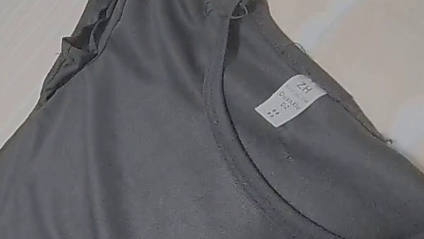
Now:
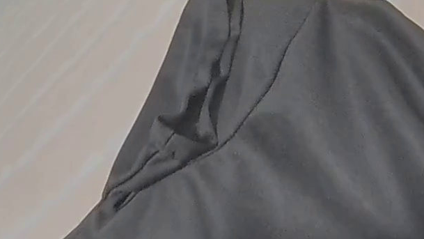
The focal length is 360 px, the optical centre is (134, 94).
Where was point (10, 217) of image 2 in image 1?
out of view
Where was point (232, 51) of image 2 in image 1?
[114, 4]
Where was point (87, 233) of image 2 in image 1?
[31, 118]
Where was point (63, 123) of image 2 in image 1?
[27, 65]
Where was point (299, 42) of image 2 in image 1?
out of view
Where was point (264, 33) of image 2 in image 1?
out of view
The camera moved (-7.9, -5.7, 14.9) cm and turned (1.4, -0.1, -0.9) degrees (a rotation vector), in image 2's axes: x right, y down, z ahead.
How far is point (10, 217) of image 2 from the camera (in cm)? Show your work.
Match in image 1: out of view, so can't triangulate
Depth ≈ 32.0 cm
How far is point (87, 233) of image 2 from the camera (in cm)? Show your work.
Match in image 1: (31, 118)
Lens distortion: too large to triangulate
Depth ≈ 22.6 cm
